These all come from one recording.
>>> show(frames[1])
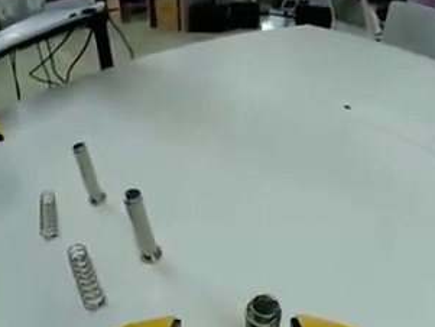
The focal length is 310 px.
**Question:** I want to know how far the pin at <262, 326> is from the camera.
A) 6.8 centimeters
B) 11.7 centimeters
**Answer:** B

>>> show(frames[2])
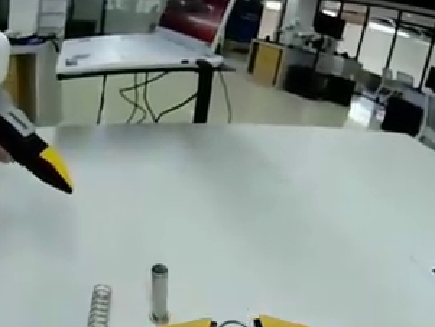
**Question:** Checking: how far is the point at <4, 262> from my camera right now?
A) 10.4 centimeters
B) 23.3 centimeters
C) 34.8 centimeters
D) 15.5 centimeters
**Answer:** B

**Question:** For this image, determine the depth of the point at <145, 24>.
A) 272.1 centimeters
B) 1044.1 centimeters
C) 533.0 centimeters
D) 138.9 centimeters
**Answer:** C

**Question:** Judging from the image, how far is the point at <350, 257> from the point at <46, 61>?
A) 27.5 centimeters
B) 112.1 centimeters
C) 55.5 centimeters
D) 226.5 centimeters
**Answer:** D

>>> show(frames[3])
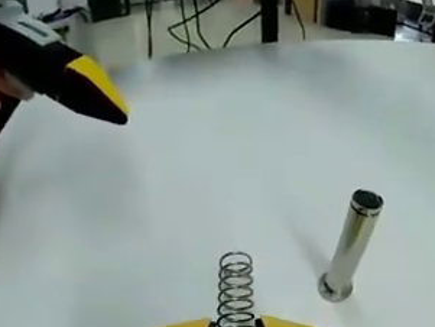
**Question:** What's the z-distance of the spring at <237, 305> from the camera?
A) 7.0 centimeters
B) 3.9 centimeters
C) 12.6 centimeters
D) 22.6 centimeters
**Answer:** C

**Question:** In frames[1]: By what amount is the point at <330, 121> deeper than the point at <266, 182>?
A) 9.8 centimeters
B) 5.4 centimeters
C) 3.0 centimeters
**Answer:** A

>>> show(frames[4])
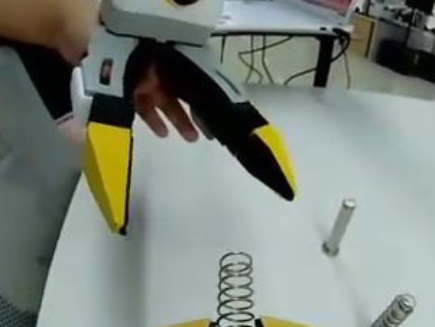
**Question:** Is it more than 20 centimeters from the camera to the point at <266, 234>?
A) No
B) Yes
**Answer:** B

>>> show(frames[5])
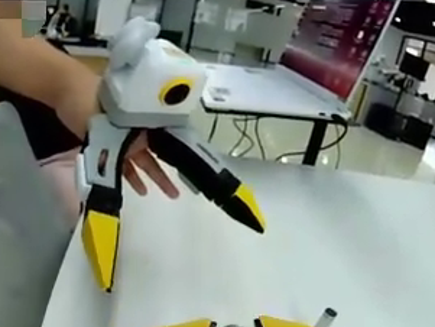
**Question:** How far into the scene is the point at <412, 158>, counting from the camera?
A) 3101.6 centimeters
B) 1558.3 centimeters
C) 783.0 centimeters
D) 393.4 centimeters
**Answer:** D

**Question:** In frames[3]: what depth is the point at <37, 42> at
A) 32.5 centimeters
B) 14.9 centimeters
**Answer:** B

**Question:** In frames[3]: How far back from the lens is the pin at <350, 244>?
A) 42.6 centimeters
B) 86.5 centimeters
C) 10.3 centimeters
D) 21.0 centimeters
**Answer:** C

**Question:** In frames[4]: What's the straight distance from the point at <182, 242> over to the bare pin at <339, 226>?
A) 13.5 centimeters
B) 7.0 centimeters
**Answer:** A

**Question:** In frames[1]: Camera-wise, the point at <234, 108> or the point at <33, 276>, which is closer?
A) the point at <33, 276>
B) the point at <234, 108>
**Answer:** A

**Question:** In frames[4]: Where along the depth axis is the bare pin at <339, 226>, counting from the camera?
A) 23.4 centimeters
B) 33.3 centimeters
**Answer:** A

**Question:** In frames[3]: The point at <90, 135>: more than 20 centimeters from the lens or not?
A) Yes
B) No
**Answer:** A

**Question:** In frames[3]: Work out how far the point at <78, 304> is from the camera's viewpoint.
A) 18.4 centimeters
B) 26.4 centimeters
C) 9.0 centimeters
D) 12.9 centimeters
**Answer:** D

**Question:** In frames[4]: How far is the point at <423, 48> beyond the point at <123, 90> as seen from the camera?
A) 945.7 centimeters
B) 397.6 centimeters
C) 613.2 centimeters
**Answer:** B

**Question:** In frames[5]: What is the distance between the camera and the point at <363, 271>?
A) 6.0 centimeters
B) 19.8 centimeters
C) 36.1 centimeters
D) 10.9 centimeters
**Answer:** C

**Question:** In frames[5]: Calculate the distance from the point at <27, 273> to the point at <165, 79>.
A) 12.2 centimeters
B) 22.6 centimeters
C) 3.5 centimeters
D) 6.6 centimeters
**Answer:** B

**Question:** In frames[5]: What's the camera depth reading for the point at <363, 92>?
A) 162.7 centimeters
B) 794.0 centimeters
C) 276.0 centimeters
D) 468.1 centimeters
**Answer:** D

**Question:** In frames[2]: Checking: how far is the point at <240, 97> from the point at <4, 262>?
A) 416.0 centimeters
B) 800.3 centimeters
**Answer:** A

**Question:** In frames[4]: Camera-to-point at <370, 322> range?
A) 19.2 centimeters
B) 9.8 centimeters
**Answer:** A

